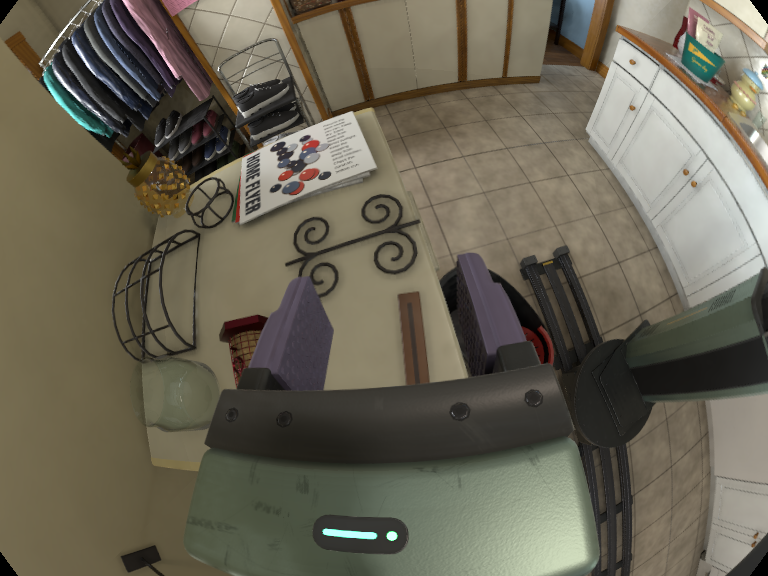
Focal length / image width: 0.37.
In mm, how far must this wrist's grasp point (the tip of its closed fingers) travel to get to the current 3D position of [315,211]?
371

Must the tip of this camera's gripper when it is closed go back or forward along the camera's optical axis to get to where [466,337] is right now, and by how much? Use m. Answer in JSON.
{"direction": "back", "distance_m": 0.019}

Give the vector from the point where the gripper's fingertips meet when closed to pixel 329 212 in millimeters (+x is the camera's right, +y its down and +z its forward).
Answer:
(-93, -130, 318)

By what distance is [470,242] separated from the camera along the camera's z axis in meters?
1.328

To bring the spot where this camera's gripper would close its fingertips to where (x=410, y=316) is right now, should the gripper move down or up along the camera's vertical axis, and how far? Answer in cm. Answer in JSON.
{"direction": "down", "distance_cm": 3.3}

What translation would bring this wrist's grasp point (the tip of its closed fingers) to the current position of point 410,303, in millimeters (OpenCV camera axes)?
(33, 16, 238)

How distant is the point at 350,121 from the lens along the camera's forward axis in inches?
19.99

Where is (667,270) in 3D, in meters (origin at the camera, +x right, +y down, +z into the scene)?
(1.685, -0.104, 1.056)

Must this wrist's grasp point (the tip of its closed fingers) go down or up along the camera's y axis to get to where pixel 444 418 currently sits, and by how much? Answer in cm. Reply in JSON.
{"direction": "down", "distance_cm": 2.5}

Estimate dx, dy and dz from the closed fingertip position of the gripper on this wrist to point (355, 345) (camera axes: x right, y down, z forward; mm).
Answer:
(-40, 73, 237)

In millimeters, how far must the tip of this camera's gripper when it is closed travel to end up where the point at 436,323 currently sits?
241

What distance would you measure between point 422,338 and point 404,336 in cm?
2.3

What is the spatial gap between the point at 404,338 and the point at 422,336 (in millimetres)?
23

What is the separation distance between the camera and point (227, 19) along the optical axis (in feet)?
2.578

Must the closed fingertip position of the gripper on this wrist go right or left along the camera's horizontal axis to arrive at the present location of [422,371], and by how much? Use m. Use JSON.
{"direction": "right", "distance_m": 0.046}

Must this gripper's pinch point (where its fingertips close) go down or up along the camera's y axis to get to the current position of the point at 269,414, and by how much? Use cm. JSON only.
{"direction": "down", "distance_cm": 2.9}

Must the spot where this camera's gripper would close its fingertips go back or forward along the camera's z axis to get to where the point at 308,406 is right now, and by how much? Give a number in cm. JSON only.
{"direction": "back", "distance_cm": 6.6}

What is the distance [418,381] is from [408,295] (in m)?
0.114

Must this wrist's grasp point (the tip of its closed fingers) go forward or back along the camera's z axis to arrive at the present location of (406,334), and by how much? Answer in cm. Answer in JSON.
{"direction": "forward", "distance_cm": 22.5}

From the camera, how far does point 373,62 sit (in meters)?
1.454
